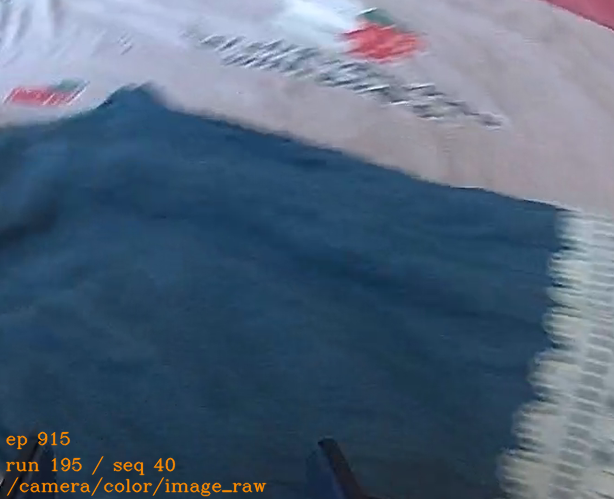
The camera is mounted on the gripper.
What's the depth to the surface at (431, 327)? 20.4 cm.
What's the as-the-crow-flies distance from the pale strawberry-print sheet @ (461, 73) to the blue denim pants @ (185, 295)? 31.0 cm.
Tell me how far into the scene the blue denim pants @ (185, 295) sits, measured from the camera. 21.0 cm.
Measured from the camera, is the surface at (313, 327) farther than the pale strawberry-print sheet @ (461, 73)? No.
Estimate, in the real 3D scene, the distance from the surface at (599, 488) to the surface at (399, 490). 6.8 cm.
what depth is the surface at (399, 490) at 15.6 cm.
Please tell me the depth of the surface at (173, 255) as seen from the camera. 22.6 cm.
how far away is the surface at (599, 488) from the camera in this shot 15.2 cm.
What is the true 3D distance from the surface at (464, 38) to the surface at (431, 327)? 36.4 cm.
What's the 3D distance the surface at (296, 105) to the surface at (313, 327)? 19.5 cm.
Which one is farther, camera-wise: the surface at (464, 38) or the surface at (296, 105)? The surface at (464, 38).
